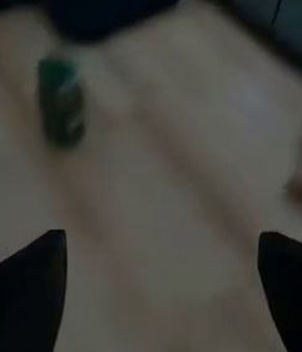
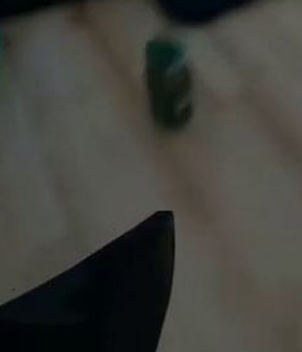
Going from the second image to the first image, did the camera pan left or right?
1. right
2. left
1.
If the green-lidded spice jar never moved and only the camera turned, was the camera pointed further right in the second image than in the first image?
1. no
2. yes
1.
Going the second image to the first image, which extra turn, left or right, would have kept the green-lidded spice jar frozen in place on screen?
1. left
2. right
1.
